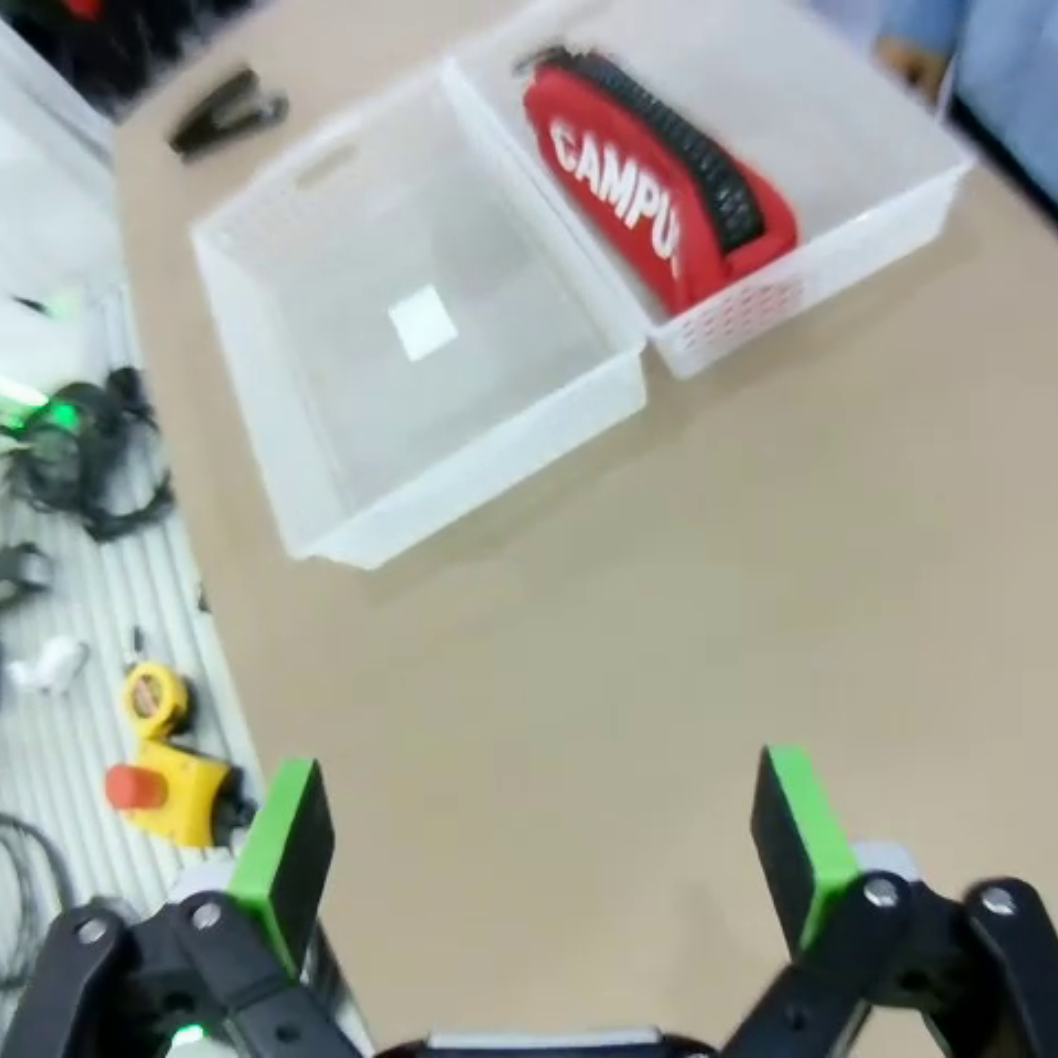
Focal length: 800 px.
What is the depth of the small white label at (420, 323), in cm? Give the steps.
Real size ≈ 3.5 cm
Opposite edges: (399, 334), (446, 311)
Size in pixels = √((446 - 399)² + (334 - 311)²) = 52 px
Distance from the camera = focal length · real size / size in pixels = 800 · 3.5 / 52 = 53.8 cm
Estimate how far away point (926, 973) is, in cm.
8.7
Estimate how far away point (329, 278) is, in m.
0.552
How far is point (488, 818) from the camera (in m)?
0.410
